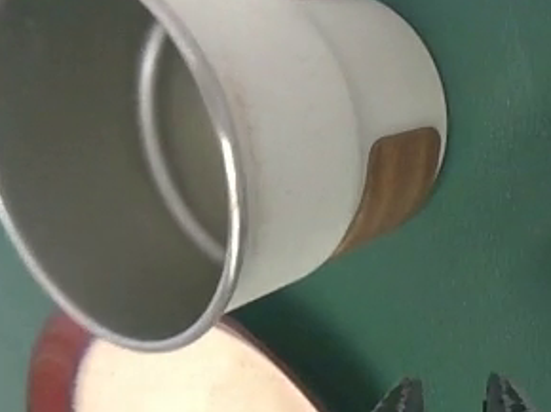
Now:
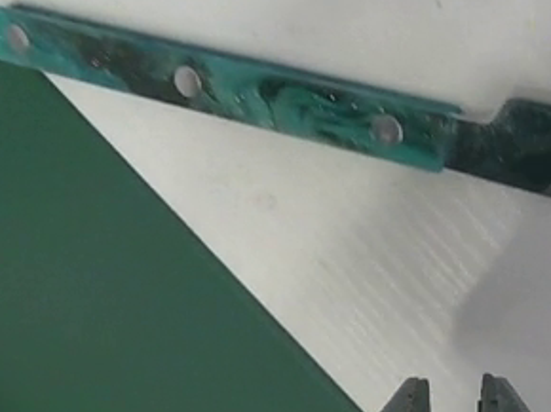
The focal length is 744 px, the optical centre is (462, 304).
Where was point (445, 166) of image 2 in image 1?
out of view
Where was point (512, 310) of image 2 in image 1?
out of view
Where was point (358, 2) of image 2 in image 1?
out of view
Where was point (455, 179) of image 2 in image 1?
out of view
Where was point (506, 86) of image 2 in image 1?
out of view
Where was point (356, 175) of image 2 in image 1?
out of view
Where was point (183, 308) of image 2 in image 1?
out of view
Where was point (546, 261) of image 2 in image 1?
out of view
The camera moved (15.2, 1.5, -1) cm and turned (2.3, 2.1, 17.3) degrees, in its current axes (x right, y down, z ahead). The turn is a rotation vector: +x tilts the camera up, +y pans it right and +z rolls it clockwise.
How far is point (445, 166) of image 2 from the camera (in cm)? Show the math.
In image 1: out of view, so can't triangulate
Depth ≈ 14.5 cm
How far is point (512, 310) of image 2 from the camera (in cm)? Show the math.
In image 1: out of view, so can't triangulate
Depth ≈ 15.7 cm
